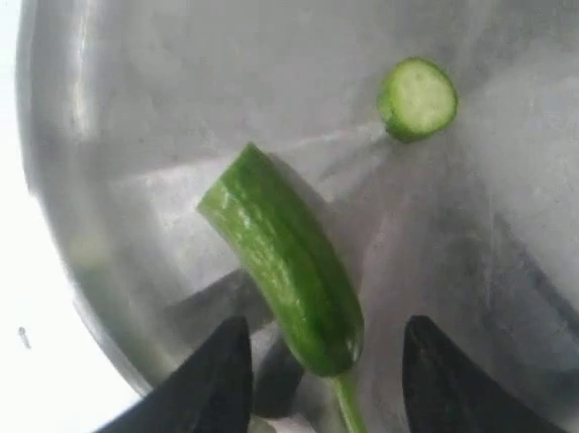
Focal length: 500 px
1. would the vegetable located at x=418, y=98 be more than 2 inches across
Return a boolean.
False
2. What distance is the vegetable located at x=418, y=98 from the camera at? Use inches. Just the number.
6.1
